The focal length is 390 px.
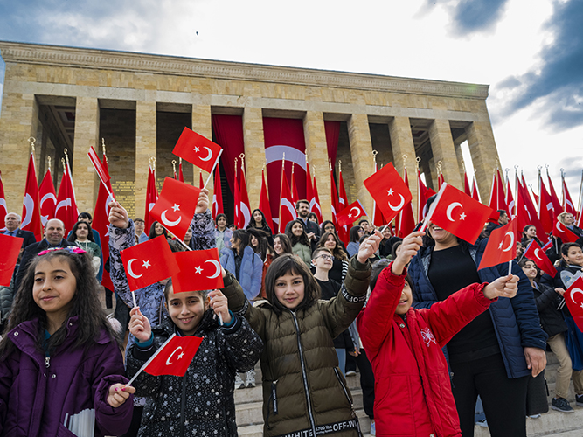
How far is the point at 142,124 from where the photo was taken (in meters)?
15.8

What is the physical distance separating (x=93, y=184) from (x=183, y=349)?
14.8 metres

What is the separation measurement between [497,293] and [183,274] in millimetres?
1732

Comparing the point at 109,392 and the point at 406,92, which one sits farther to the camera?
the point at 406,92

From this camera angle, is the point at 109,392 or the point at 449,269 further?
the point at 449,269

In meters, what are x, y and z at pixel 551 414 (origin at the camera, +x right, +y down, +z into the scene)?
(2.70, 2.04, 4.05)

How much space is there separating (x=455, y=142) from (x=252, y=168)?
39.5 ft

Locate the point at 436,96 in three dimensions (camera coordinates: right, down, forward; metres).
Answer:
(7.34, -6.17, 19.78)

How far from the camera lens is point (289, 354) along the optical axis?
89.1 inches

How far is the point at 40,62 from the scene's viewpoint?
600 inches

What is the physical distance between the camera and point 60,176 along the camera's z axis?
18533mm

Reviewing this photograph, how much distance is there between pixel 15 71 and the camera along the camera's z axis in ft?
49.2

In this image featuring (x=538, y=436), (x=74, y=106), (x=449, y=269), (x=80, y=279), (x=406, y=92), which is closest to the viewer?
(x=80, y=279)

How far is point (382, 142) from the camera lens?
72.6 feet

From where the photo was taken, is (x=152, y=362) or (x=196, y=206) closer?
(x=152, y=362)

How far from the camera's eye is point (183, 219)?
281 cm

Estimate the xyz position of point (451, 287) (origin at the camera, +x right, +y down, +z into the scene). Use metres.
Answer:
(1.14, 0.49, 2.78)

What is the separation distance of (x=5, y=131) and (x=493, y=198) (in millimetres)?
16644

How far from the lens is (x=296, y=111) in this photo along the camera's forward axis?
17.8 meters

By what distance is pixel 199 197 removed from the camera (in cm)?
300

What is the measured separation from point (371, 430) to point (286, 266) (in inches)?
87.5

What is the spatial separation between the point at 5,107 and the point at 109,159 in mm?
4477

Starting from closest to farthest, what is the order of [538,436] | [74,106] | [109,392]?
[109,392] → [538,436] → [74,106]
